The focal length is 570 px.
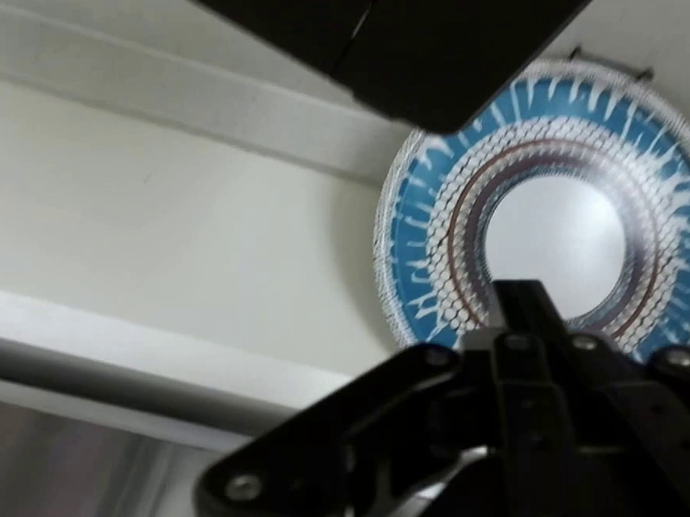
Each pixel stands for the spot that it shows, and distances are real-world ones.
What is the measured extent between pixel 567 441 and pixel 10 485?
0.723 ft

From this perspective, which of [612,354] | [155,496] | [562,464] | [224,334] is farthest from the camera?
[224,334]

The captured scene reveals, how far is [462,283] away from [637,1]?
13.79 inches

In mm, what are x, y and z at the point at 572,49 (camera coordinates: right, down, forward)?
(258, -238, 626)

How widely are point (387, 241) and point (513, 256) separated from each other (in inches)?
6.01

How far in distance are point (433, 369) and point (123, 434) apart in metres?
0.174

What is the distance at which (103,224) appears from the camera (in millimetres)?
651

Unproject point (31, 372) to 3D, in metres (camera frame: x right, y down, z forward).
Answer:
(-0.129, 0.047, 0.255)

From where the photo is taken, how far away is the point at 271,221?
688mm

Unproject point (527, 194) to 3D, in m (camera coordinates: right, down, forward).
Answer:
(0.215, -0.076, 0.654)

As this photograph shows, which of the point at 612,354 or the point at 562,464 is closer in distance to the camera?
the point at 562,464

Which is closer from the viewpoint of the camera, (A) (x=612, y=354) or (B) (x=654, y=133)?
(A) (x=612, y=354)

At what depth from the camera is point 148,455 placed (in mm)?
242

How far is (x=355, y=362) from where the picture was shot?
62.7cm

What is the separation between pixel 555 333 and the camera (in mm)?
131

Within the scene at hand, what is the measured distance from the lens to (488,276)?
2.150 ft

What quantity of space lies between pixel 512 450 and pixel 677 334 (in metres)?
0.665

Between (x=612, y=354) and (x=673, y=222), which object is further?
(x=673, y=222)

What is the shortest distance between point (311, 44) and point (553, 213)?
445 mm

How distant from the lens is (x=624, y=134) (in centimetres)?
63.1

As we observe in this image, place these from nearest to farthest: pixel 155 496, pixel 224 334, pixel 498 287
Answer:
pixel 498 287, pixel 155 496, pixel 224 334

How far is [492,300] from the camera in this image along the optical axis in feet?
0.507

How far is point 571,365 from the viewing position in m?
0.117
